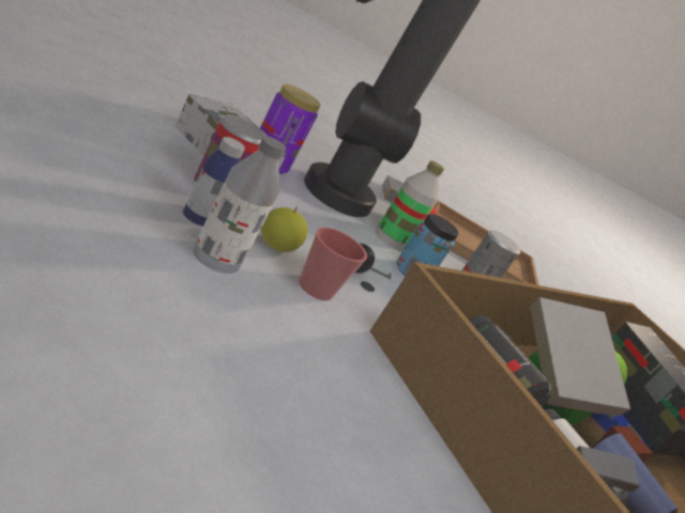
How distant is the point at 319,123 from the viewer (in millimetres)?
1574

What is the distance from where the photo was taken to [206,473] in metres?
0.521

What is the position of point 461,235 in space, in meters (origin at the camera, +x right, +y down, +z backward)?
(0.268, -0.047, -1.382)

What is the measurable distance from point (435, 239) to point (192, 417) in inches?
21.82

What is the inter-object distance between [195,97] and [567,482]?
827 millimetres

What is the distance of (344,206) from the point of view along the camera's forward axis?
1.135 metres

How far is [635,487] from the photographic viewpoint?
666 mm

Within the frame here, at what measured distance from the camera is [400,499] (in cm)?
60.3

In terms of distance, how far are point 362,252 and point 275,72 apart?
3.590 ft

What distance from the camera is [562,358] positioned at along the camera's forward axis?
81.6 cm

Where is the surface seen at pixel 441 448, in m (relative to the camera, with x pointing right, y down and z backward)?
(0.113, 0.218, -0.702)

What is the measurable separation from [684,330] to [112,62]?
157.4 cm

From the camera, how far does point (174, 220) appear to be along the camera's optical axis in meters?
0.834

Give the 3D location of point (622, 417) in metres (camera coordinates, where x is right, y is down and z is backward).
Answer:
(0.431, 0.248, -0.935)

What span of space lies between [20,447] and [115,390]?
0.310 feet

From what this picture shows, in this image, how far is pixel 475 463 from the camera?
26.62 inches

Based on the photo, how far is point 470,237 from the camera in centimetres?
140.0
